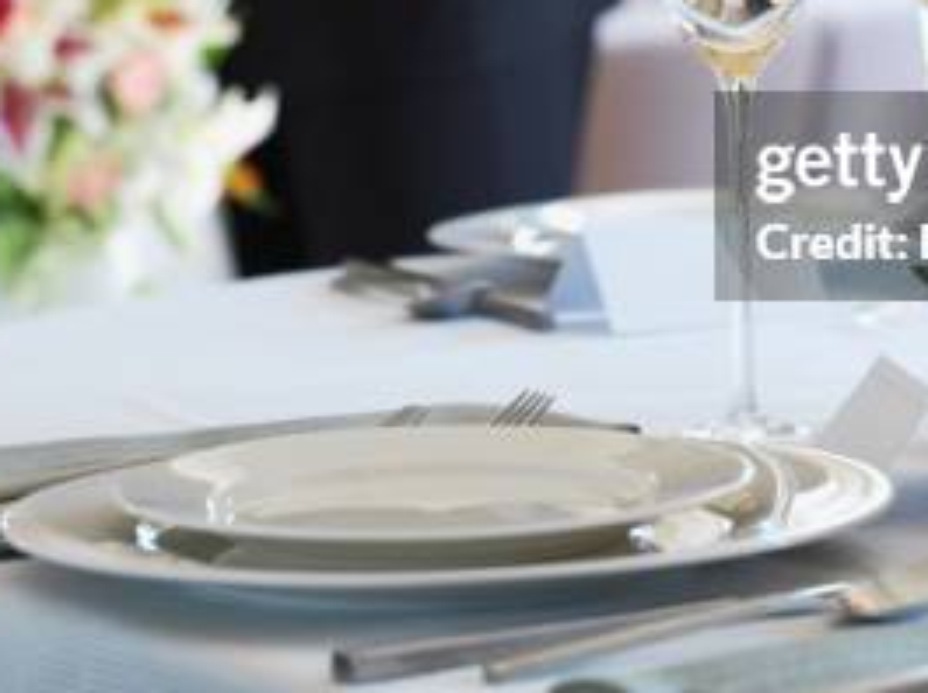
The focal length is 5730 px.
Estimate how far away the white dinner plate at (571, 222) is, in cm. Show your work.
Opposite edges: (432, 244), (714, 202)
True size ≈ 12.6 cm
Size in the image = √((714 − 432)² + (244 − 202)²) = 285 px
Distance from the camera = focal length × true size ÷ size in the image = 5730 × 12.6 ÷ 285 = 253.3 cm
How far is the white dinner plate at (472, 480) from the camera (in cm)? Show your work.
Opposite edges: (118, 500), (756, 476)
True size ≈ 20.9 cm
Size in the image = √((756 − 118)² + (500 − 476)²) = 638 px
Distance from the camera = focal length × true size ÷ size in the image = 5730 × 20.9 ÷ 638 = 187.7 cm
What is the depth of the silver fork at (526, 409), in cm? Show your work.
Opposite edges: (488, 421), (556, 402)
True size ≈ 2.5 cm
Size in the image = √((556 − 488)² + (421 − 402)²) = 71 px
Distance from the camera = focal length × true size ÷ size in the image = 5730 × 2.5 ÷ 71 = 201.8 cm
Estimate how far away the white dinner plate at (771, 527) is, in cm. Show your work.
Opposite edges: (15, 550), (886, 510)
True size ≈ 27.5 cm
Size in the image = √((886 − 15)² + (550 − 510)²) = 872 px
Distance from the camera = focal length × true size ÷ size in the image = 5730 × 27.5 ÷ 872 = 180.7 cm
